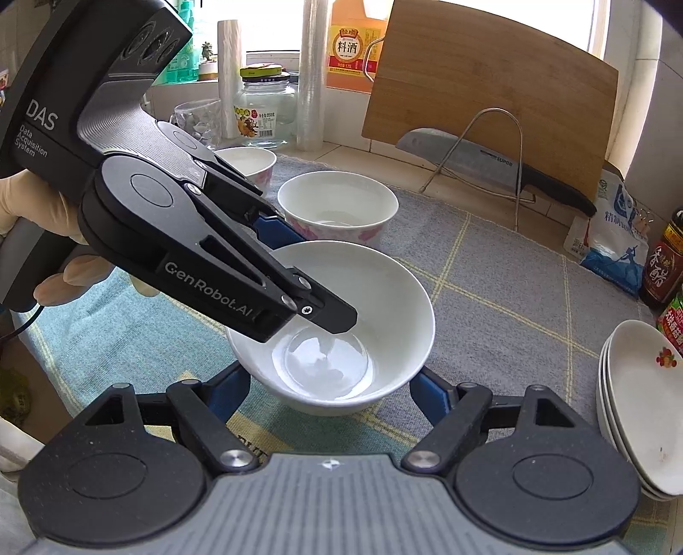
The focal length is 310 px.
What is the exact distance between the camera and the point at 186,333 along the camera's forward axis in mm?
223

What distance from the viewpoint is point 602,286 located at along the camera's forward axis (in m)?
0.298

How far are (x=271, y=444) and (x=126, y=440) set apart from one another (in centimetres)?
13.3

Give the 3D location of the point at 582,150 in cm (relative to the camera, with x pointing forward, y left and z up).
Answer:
(29.4, -33.8, 18.8)

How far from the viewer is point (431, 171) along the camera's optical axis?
0.470m

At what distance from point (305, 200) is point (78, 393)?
268 mm

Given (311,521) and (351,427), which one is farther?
(351,427)

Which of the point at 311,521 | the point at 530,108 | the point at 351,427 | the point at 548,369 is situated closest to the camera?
the point at 311,521

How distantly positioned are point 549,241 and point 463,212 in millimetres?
136

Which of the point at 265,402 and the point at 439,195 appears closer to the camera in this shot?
the point at 265,402

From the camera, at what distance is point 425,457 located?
0.057 metres

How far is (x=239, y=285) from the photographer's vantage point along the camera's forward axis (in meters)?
0.085

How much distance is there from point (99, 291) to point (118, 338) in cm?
7.0

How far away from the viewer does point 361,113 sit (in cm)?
47.1

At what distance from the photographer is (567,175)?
31.5cm

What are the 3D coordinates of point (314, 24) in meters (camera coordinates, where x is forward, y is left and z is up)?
(0.347, 0.024, 0.397)

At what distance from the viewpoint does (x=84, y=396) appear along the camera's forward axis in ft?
0.553

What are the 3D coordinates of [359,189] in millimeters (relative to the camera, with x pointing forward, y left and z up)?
(311, -30, 103)

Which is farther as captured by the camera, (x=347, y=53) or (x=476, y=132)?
(x=347, y=53)

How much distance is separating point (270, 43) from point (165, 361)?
0.738 meters

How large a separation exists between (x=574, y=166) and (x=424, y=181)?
227 mm

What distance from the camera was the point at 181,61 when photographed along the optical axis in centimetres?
57.8

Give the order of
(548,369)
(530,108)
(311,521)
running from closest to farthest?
(311,521) < (548,369) < (530,108)
